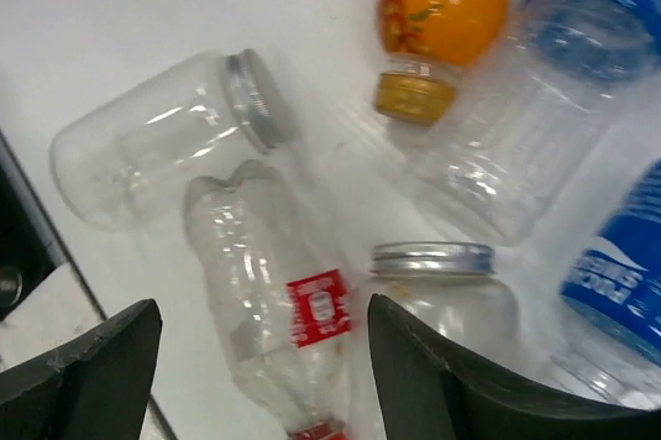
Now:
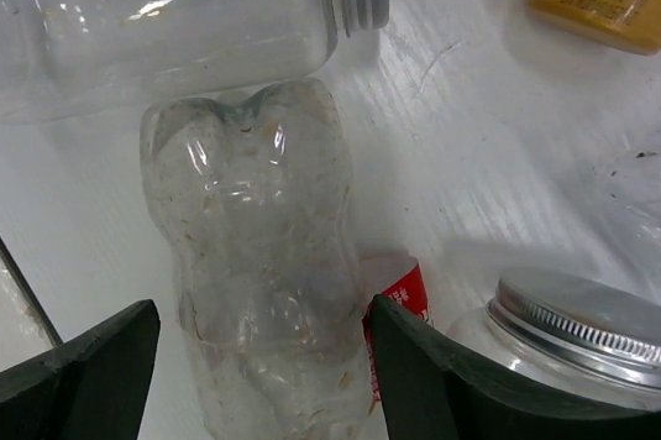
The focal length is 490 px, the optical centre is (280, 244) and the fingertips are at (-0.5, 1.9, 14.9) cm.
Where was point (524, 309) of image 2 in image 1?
[396, 257]
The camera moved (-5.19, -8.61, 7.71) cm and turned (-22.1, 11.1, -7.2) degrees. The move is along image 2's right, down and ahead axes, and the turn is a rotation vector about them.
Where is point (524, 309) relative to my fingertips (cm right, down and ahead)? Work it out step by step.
Match in image 1: (396, 257)
Lens distortion: small
Corrected for the turn = (396, 257) rotated by (22.1, -11.1, 7.2) degrees = (312, 72)
Disparity in y = 72 − 309 = -237 px
Pixels from centre = 72 − 244 = -172 px
Depth = (focal length × move down − pixels from centre × move ahead) ÷ disparity = (490 × (-8.61) − (-172) × 7.71) ÷ (-237) = (-4218.9 − (-1326.12)) ÷ (-237) = -2892.78 ÷ (-237) = 12.2 cm
Right of the camera = (x − centre x) × depth ÷ focal length = (524 − 280) × 12.2 ÷ 490 = 6.1 cm
Down from the camera = (y − centre y) × depth ÷ focal length = (309 − 244) × 12.2 ÷ 490 = 1.6 cm
Offset = (right, down, depth) − fingertips = (6.1, 1.6, 12.2) − (-0.5, 1.9, 14.9) = (6.6, -0.3, -2.7) cm
Is that point where the fingertips would close? no
